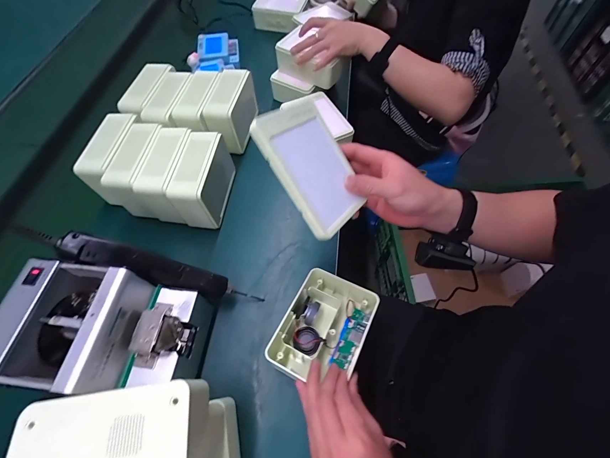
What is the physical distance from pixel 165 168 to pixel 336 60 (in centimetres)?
38.1

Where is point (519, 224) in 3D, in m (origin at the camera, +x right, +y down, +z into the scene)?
(0.275, -0.006, 0.363)

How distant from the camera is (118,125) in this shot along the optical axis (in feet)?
1.618

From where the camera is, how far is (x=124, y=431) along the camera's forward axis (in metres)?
0.225

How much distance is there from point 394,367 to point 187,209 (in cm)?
44.5

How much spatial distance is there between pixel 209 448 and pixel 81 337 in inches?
6.51

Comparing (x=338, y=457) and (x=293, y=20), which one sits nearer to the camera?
(x=338, y=457)

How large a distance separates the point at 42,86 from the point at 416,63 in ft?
3.263

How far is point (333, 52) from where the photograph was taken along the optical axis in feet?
1.827

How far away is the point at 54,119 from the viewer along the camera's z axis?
85.6 cm

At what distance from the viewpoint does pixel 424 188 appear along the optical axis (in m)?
0.331

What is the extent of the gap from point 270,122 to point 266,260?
0.839ft

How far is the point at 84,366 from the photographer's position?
272mm

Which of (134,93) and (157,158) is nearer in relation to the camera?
(157,158)

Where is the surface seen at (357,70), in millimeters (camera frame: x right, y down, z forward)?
(111, -335, 598)

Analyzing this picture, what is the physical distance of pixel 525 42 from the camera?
1.726m

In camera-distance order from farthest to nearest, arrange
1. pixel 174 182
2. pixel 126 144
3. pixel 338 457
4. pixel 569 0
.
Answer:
1. pixel 569 0
2. pixel 126 144
3. pixel 174 182
4. pixel 338 457

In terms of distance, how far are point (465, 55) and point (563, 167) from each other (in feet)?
4.505

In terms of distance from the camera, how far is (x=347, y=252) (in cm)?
120.3

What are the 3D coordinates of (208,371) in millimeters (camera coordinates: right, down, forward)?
(-131, 194, 387)

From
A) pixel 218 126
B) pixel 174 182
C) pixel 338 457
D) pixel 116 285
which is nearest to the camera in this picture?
pixel 338 457

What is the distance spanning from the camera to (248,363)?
400mm
